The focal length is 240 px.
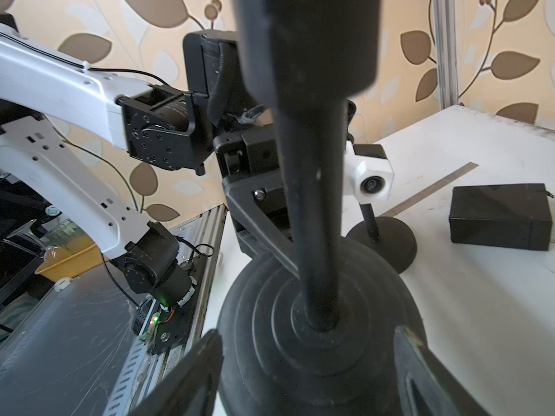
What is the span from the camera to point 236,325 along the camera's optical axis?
0.119m

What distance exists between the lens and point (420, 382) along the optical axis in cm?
6.6

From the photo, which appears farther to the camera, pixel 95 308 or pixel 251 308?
pixel 95 308

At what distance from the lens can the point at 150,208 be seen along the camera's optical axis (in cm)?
77.4

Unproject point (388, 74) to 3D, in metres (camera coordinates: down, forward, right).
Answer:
(-0.332, 0.607, 0.298)

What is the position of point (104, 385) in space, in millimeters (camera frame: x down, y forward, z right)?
(269, 429, -277)

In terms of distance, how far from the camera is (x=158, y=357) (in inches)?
16.55

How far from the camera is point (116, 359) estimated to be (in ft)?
1.512

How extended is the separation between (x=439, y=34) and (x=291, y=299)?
737mm

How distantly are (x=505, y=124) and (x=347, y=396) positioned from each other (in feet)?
2.001

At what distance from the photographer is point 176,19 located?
0.556m

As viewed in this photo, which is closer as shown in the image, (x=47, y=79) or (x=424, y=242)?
(x=47, y=79)

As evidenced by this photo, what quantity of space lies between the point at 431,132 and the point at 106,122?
2.052 ft

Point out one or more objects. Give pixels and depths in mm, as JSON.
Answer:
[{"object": "short rod", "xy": [386, 236], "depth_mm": 363}, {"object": "steel ruler", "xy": [434, 188], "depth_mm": 410}]

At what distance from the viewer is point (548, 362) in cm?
19.0

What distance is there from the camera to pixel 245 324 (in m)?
0.118

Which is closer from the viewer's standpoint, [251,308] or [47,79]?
[251,308]

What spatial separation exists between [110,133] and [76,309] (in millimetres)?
589
